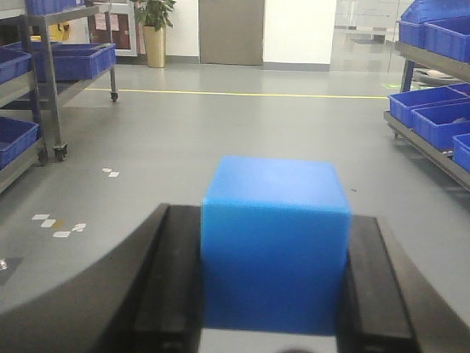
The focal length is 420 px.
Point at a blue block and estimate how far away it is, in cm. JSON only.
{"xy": [277, 216], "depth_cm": 9.1}
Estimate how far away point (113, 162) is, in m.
2.697
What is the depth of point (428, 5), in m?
2.641
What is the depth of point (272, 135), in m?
3.242
